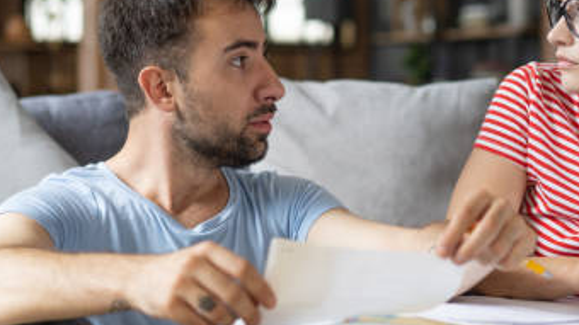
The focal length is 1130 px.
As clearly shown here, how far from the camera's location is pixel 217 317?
0.98 metres

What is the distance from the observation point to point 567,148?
1.66 m

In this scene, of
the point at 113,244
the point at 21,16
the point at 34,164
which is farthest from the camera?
the point at 21,16

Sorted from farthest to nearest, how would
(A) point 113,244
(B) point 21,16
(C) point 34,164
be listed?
(B) point 21,16, (C) point 34,164, (A) point 113,244

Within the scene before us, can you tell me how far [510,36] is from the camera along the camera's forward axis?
7.62 m

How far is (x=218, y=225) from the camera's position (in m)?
1.48

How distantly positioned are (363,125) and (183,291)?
1.38 meters

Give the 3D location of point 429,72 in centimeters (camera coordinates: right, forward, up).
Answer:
(103, 825, 66)

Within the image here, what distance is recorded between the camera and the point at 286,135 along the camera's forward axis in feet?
7.60

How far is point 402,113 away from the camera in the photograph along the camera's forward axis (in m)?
2.33

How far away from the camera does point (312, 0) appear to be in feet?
29.0

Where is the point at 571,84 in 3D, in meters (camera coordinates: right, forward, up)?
(0.39, 1.57, 0.11)

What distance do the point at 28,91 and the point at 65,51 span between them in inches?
17.4

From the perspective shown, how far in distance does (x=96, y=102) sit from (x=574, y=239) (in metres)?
1.25

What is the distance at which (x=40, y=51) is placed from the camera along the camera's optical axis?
8.71m

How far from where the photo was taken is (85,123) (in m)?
2.49

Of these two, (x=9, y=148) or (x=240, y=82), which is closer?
(x=240, y=82)

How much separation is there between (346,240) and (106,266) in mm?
438

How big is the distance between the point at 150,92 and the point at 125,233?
19 centimetres

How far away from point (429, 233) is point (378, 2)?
27.8 feet

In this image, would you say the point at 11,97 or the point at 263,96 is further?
the point at 11,97

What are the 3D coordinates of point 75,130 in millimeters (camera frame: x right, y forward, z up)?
(-462, 2482, 70)

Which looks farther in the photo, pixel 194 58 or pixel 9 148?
pixel 9 148
